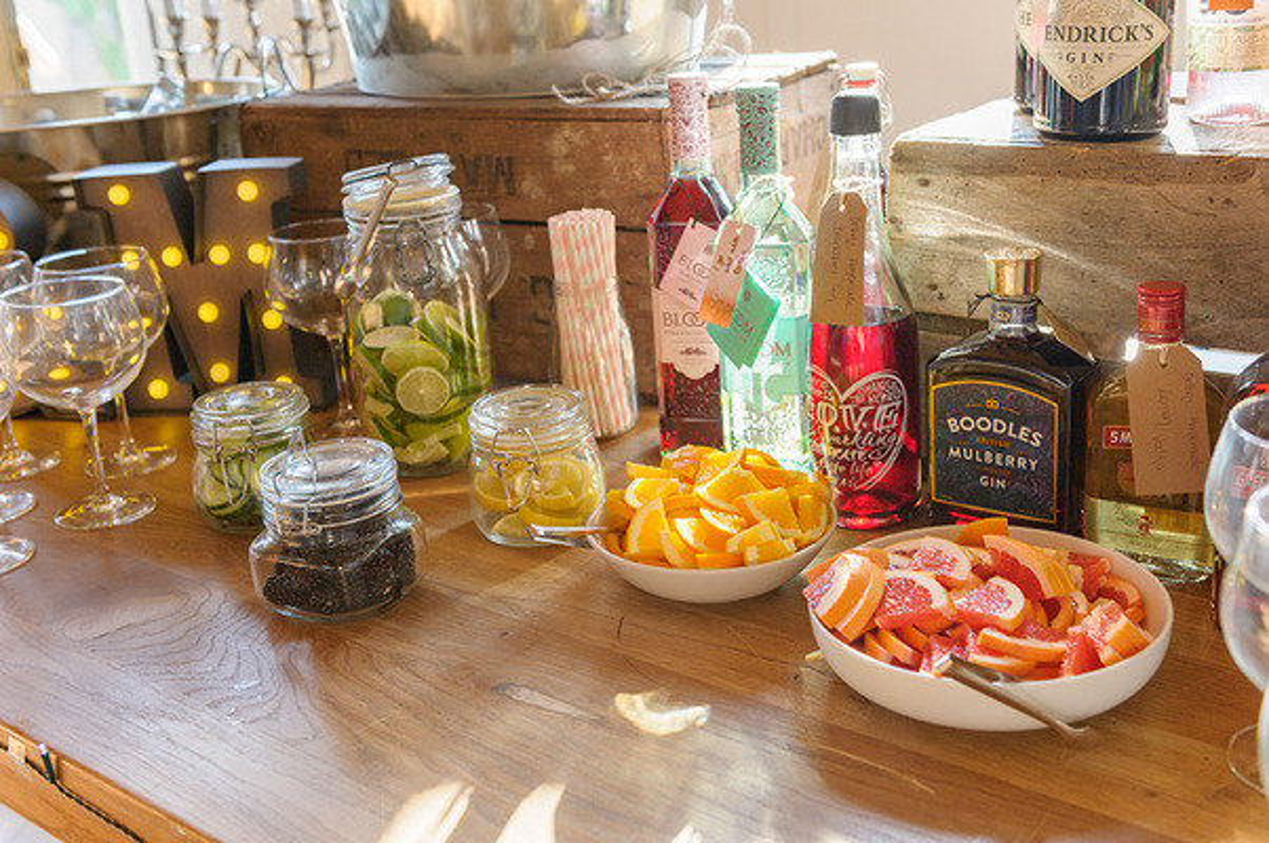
To pick up the red liqueur bottle at column 669, row 315, how wide is it across?
a) 0.21 meters
b) 0.11 meters
c) 0.06 meters
d) 0.03 meters
c)
Work out how far the bowl of grapefruit slices at column 989, row 620 is from the camera's viewpoint.
a) 1.16 meters
b) 2.55 meters
c) 0.53 meters
d) 0.24 meters
a)
What's the biggest dimension of the clear glass bottle at column 867, row 353?
a) 0.50 meters
b) 0.30 meters
b)
Between the two, the rustic wooden box at column 540, row 171 and the white ceramic bowl at column 1044, row 692, which is the larger?
a) the white ceramic bowl
b) the rustic wooden box
b)
I want to know how far the mason jar of lime slices at column 416, row 315 is from the white ceramic bowl at column 1044, row 692.
a) 0.33 meters
b) 0.61 meters
c) 1.12 meters
d) 0.18 meters
b)
Can I get the width of the clear glass bottle at column 867, row 353?
a) 0.07 meters
b) 0.05 meters
c) 0.03 meters
a)
Guess the length of the mason jar of lime slices at column 416, row 315.
a) 0.24 meters
b) 0.17 meters
a)
What is the maximum extent of the bowl of grapefruit slices at column 989, row 620?
a) 0.45 meters
b) 0.31 meters
c) 0.22 meters
d) 0.65 meters
c)
